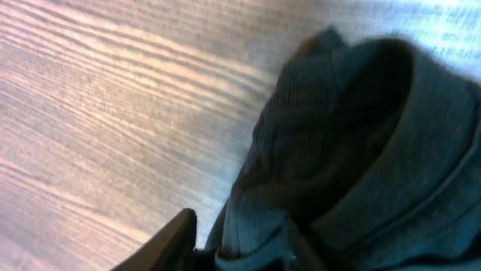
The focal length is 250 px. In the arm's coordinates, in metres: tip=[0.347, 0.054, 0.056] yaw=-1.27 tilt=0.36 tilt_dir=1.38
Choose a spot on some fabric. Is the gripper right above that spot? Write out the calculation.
Fabric: pixel (353, 162)
Going straight down, the gripper lands at: (245, 211)
Offset right in the picture ~ 0.042 m
Offset up in the picture ~ 0.017 m
Picture right, in the arm's axes = (cos(yaw), sin(yaw)) = (cos(-1.27), sin(-1.27)) = (0.296, -0.955)
Picture up, in the arm's axes = (-sin(yaw), cos(yaw)) = (0.955, 0.296)
Move = offset right * picture right + offset up * picture up = 0.042 * (0.296, -0.955) + 0.017 * (0.955, 0.296) = (0.029, -0.035) m
New position = tip + move = (0.347, 0.054) + (0.029, -0.035) = (0.376, 0.019) m
Distance to move = sqrt(0.029**2 + (-0.035)**2) = 0.045 m
Lined up (within 0.02 m)? 0.045 >= 0.02, so no
